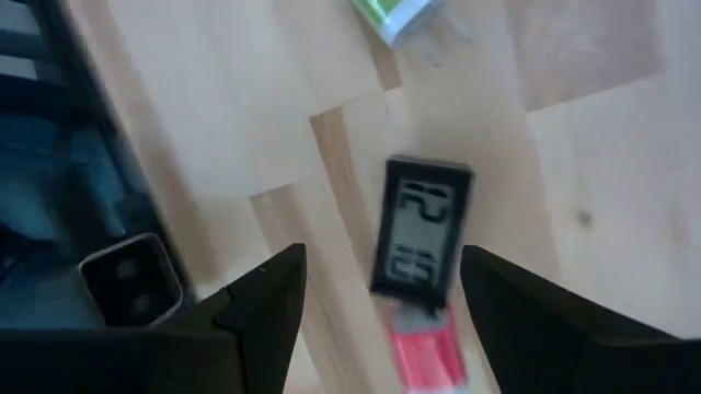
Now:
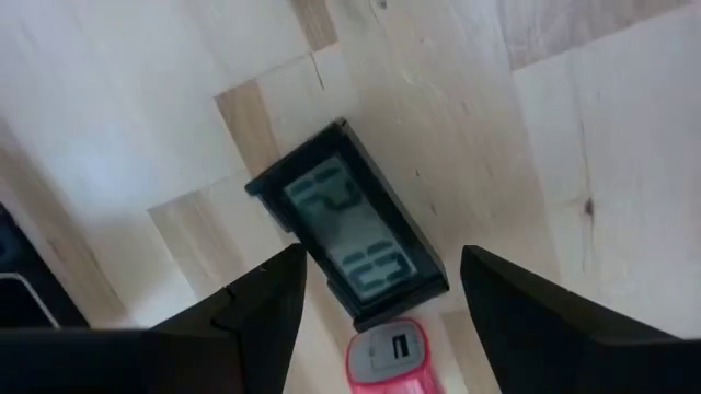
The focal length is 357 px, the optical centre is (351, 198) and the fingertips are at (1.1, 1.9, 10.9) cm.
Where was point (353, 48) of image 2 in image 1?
[413, 91]
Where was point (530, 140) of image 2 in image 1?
[539, 163]
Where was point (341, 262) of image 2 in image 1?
[394, 246]
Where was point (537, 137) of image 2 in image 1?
[544, 161]
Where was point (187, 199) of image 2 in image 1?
[279, 191]
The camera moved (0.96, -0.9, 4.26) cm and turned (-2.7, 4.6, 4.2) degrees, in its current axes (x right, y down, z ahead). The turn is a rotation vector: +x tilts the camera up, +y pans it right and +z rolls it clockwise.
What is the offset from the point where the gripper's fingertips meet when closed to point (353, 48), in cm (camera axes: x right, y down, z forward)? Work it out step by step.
Same point in image 1: (413, 91)
Lens distortion: small
With the camera's turn undone = (413, 91) rotated by (2.7, -4.6, -4.2) degrees = (376, 70)
Parallax in x = 376 - 353 = 23 px
Pixels from centre = 376 - 351 = 25 px
Depth = (focal length · move right - pixels from centre · move ahead) / parallax = (357 · 0.96 - 25 · 4.26) / 23 = (342.72 - 106.5) / 23 = 236.22 / 23 = 10.3 cm
Right of the camera = (x - centre x) · depth / focal length = (353 - 351) · 10.3 / 357 = 0.1 cm
Down from the camera = (y - centre y) · depth / focal length = (48 - 198) · 10.3 / 357 = -4.3 cm
From the fingertips = (right, down, depth) - fingertips = (0.1, -4.3, 10.3) - (1.1, 1.9, 10.9) = (-1.0, -6.2, -0.6) cm
Between the fingers? no
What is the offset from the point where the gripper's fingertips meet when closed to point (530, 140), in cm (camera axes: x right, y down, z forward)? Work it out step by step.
Same point in image 1: (539, 163)
Lens distortion: small
With the camera's turn undone = (539, 163) rotated by (2.7, -4.6, -4.2) degrees = (501, 135)
Parallax in x = 501 - 530 = -29 px
Pixels from centre = 501 - 351 = 150 px
Depth = (focal length · move right - pixels from centre · move ahead) / parallax = (357 · 0.96 - 150 · 4.26) / (-29) = (342.72 - 639) / (-29) = -296.28 / (-29) = 10.2 cm
Right of the camera = (x - centre x) · depth / focal length = (530 - 351) · 10.2 / 357 = 5.1 cm
Down from the camera = (y - centre y) · depth / focal length = (140 - 198) · 10.2 / 357 = -1.7 cm
From the fingertips = (right, down, depth) - fingertips = (5.1, -1.7, 10.2) - (1.1, 1.9, 10.9) = (4.0, -3.6, -0.7) cm
Between the fingers? no
